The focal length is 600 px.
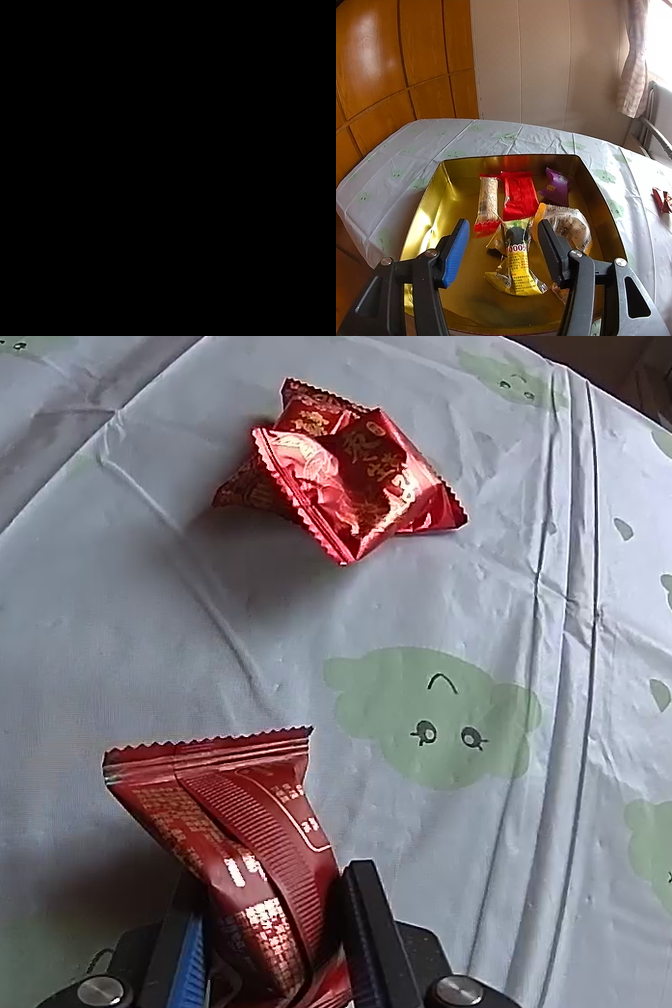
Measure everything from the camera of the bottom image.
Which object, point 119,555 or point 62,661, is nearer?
point 62,661

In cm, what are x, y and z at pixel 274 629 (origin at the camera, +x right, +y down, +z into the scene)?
(-1.7, -1.2, 16.8)

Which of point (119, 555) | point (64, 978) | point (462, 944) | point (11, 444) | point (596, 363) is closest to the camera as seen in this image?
point (64, 978)

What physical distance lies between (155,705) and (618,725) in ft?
0.482

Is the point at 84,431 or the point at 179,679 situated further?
the point at 84,431

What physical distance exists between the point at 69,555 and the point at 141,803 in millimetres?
98

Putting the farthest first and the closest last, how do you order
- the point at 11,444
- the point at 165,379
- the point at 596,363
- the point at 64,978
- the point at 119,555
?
the point at 596,363, the point at 165,379, the point at 11,444, the point at 119,555, the point at 64,978

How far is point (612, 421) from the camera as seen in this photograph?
0.979 ft

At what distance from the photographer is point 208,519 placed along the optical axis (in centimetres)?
18.5

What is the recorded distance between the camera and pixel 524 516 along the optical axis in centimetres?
22.7

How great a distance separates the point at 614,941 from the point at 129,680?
154 mm

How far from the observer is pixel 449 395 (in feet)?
0.867

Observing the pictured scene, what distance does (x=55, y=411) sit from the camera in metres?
0.205

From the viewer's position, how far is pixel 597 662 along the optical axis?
19.6cm

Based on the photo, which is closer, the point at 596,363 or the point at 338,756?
the point at 338,756

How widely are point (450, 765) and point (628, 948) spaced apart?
7.8cm

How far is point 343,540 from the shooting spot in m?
0.165

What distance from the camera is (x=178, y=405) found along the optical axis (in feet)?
0.704

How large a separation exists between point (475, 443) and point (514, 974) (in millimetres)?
211

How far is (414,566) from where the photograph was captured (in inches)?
7.71

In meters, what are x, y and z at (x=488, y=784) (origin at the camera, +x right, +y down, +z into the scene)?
(0.043, 0.031, 0.160)

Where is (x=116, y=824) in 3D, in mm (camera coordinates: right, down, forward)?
(-51, 36, 129)

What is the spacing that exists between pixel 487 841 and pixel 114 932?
97 mm
